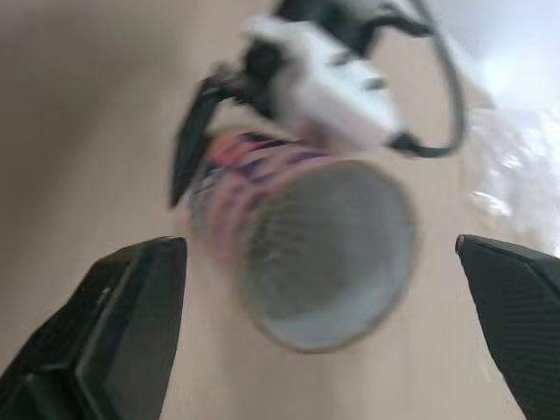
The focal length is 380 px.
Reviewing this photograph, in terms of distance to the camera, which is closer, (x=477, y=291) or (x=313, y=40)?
(x=477, y=291)

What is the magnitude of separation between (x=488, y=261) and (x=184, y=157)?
6.39 inches

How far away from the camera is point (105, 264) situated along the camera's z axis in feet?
0.243

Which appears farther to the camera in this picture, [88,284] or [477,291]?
[477,291]

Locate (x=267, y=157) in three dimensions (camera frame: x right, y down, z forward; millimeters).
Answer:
(-4, -19, 140)

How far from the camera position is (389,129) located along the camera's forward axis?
5.75 inches

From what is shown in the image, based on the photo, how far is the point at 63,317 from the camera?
6.1 cm

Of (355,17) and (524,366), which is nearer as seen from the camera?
(524,366)

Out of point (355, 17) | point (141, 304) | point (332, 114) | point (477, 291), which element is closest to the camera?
point (141, 304)

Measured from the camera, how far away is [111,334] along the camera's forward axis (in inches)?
2.33

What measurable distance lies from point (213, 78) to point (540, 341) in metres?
0.191

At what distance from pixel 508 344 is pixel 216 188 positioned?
11.1 centimetres

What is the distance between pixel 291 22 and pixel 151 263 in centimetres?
15.5

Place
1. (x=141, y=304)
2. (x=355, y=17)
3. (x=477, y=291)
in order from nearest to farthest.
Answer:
(x=141, y=304)
(x=477, y=291)
(x=355, y=17)

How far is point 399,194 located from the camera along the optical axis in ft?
0.417

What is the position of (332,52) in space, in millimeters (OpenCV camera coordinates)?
(22, -64, 155)

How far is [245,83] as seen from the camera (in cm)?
20.5

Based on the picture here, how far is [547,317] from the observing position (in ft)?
0.222

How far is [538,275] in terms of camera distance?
0.229 ft

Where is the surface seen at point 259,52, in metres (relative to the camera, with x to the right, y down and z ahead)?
(-0.011, -0.080, 0.195)

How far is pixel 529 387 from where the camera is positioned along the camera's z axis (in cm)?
7.3

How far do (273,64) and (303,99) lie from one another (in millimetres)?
59
